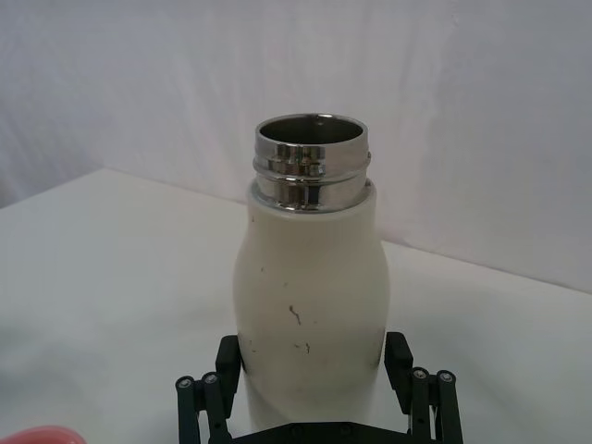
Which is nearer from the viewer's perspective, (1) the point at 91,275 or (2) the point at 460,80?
(2) the point at 460,80

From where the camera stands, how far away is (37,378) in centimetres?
30.4

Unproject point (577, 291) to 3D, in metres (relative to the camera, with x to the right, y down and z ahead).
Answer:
(0.295, 0.068, 0.382)

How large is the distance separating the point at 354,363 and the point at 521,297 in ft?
1.028

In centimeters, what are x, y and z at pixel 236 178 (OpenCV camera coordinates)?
(-9.3, -7.2, 53.8)

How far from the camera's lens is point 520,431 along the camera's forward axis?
0.257 m

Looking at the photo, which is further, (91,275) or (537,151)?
(91,275)

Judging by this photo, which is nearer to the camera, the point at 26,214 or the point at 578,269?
the point at 578,269

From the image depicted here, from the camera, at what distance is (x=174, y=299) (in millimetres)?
387

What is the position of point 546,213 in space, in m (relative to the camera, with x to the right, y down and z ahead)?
(0.245, -0.015, 0.358)

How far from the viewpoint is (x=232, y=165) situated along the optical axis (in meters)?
0.526

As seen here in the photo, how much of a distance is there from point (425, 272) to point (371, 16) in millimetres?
273

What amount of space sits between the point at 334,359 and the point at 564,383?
0.261 metres

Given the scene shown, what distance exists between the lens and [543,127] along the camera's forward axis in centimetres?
32.3

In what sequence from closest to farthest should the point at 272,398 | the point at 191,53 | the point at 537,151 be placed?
the point at 272,398
the point at 537,151
the point at 191,53

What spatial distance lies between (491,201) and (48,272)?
0.510 metres

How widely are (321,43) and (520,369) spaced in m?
0.359

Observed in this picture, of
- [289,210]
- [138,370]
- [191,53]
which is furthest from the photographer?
[191,53]

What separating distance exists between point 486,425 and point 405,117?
0.282 meters

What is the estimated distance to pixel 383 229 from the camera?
46.1 centimetres

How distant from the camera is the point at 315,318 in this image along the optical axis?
0.130 metres

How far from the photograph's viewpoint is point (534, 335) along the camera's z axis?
13.09 inches

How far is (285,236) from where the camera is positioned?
120 mm
